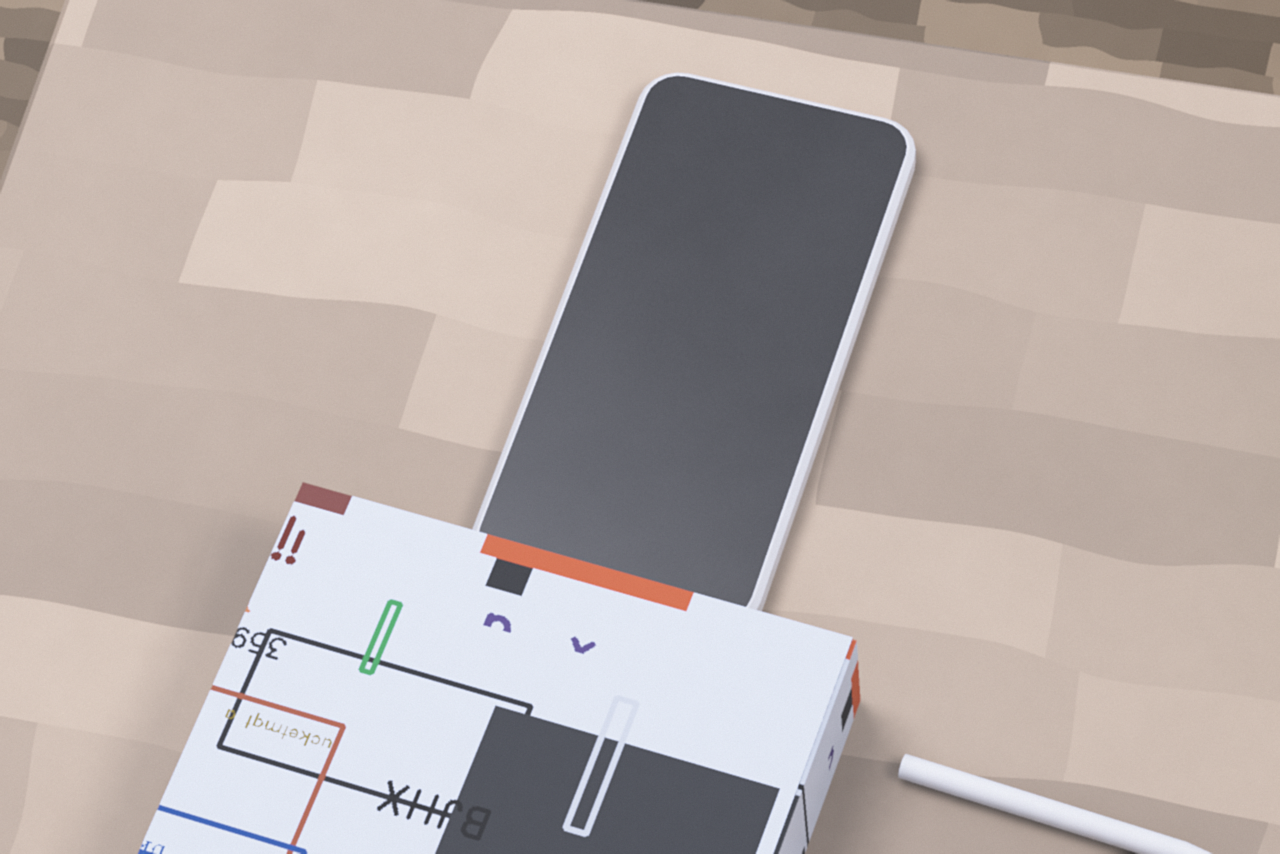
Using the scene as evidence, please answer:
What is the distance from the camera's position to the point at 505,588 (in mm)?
976

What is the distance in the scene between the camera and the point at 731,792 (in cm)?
94.7

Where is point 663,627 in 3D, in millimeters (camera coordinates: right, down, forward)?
(5, 45, 968)

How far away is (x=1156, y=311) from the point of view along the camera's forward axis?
1.037m

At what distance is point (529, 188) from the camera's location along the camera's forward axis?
1068 millimetres

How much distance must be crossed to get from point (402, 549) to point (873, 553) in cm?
11.3

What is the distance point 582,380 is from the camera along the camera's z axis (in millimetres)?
1029

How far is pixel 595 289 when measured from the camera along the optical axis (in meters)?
1.042

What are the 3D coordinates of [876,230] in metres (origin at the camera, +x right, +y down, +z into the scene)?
(0.058, -0.048, 1.045)

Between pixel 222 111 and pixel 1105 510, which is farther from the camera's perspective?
pixel 222 111

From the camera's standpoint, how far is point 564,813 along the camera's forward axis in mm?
947

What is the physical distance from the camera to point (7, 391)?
1.049 metres

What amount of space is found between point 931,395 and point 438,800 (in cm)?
16.6

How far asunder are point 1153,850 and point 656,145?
223 mm

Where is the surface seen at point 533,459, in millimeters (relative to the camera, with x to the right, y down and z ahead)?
(-25, 8, 1019)

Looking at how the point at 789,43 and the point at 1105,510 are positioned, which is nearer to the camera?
the point at 1105,510

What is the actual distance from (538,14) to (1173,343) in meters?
0.187

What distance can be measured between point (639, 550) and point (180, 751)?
117 millimetres

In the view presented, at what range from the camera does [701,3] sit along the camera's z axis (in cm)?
223.7

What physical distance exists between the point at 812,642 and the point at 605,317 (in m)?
0.116
